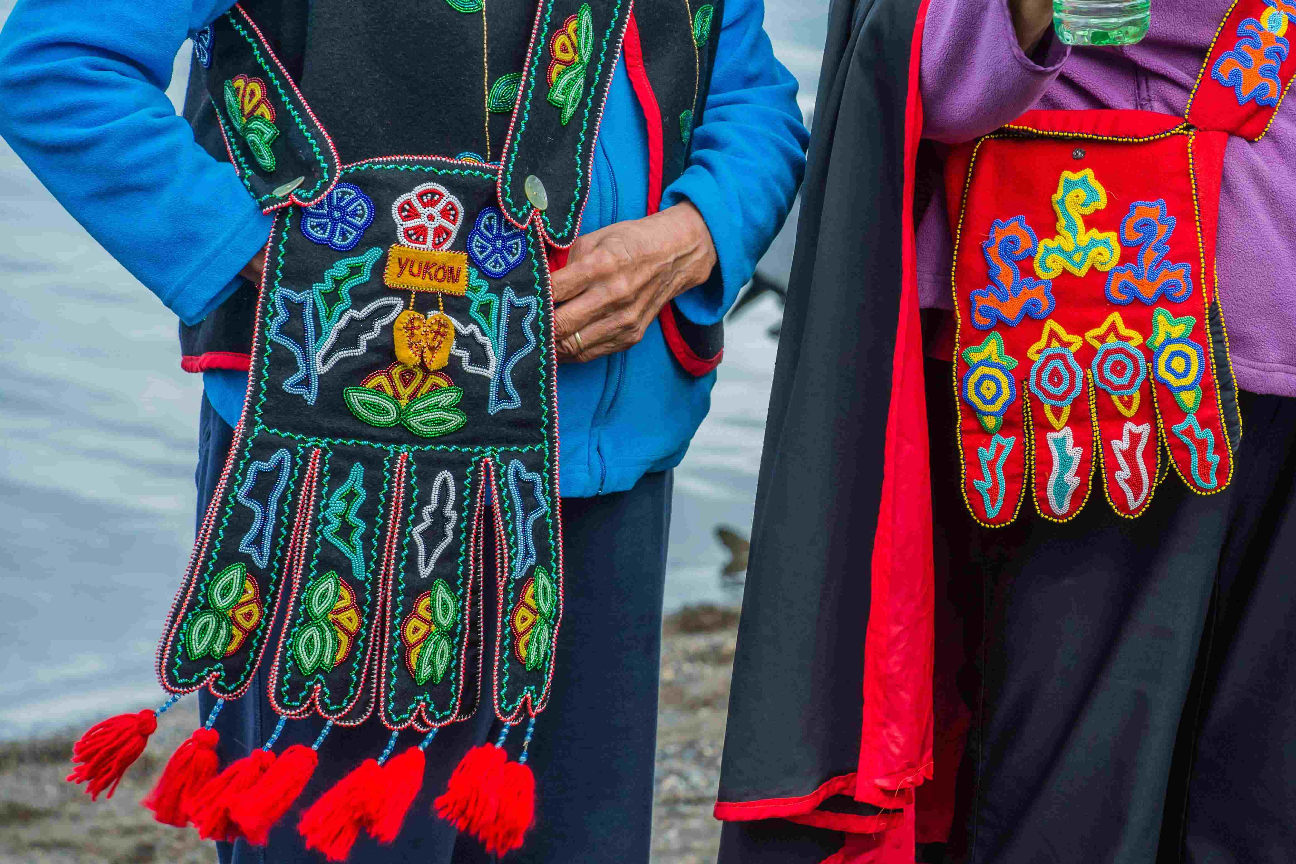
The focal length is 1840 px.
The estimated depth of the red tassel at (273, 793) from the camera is 119.3 centimetres.
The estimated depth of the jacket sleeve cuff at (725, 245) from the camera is 135.4 centimetres.
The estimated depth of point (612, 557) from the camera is 139.1 centimetres.
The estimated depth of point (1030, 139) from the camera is 125.5 centimetres.
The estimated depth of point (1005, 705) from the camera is 131.7 centimetres.
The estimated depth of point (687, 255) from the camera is 133.4 centimetres.
